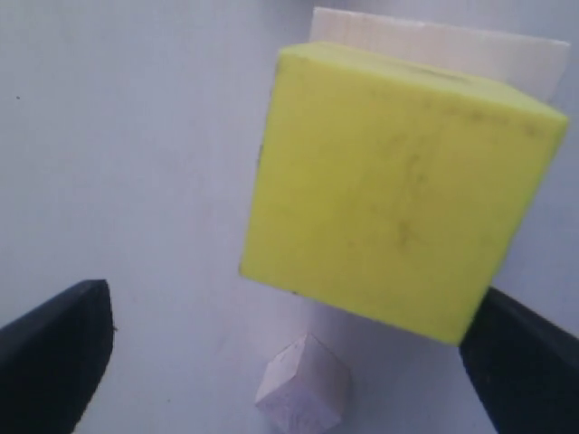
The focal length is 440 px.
(1) is the spot at column 518, row 412 nearer to camera compared to the spot at column 140, row 339
(yes/no)
Solution: Yes.
(2) is the spot at column 523, row 412 nearer to camera compared to the spot at column 231, row 136
(yes/no)
Solution: Yes.
(3) is the spot at column 196, row 155 nearer to camera compared to the spot at column 386, row 142
(yes/no)
Solution: No.
(4) how far the spot at column 518, row 412 from the spot at column 523, row 412
Solution: About 0.2 centimeters apart.
(5) Does the spot at column 434, row 137 lie beyond 20 centimeters of the camera? (yes/no)
Solution: No.
(6) Can you measure the spot at column 196, row 155 to the spot at column 386, row 142?
Solution: About 18.2 centimeters, straight-line.
